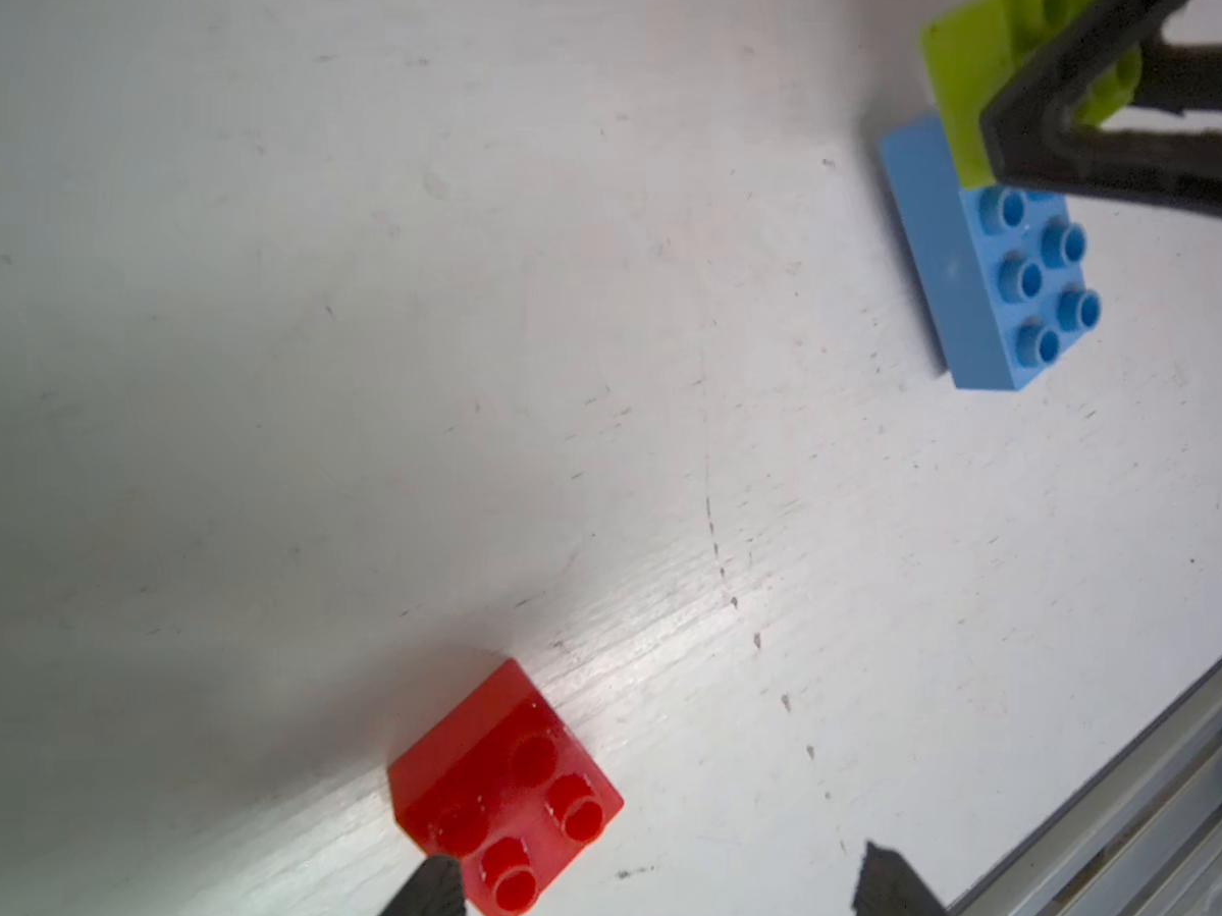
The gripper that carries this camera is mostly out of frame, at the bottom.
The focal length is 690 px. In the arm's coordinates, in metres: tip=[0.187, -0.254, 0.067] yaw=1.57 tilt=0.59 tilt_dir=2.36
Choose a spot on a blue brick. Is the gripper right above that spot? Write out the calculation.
Blue brick: at (995, 244)
Spot straight below the gripper: (586, 775)
Offset right in the image ≈ 0.097 m
Offset up in the image ≈ 0.102 m
Image right, in the arm's axes = (cos(yaw), sin(yaw)) = (cos(1.57), sin(1.57)) = (0.001, 1.000)
Image up, in the arm's axes = (-sin(yaw), cos(yaw)) = (-1.000, 0.001)
Move = offset right × image right + offset up × image up = 0.097 × (0.001, 1.000) + 0.102 × (-1.000, 0.001) = (-0.102, 0.097) m
New position = tip + move = (0.187, -0.254) + (-0.102, 0.097) = (0.085, -0.157) m
Length of the move = √((-0.102)² + 0.097²) = 0.141 m
Lined up (within 0.02 m)? 0.141 ≥ 0.02, so no
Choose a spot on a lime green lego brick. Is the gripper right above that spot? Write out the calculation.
Lime green lego brick: at (988, 36)
Spot straight below the gripper: (586, 775)
Offset right in the image ≈ 0.075 m
Offset up in the image ≈ 0.132 m
Image right, in the arm's axes = (cos(yaw), sin(yaw)) = (cos(1.57), sin(1.57)) = (0.001, 1.000)
Image up, in the arm's axes = (-sin(yaw), cos(yaw)) = (-1.000, 0.001)
Move = offset right × image right + offset up × image up = 0.075 × (0.001, 1.000) + 0.132 × (-1.000, 0.001) = (-0.132, 0.075) m
New position = tip + move = (0.187, -0.254) + (-0.132, 0.075) = (0.055, -0.179) m
Length of the move = √((-0.132)² + 0.075²) = 0.152 m
Lined up (within 0.02 m)? 0.152 ≥ 0.02, so no
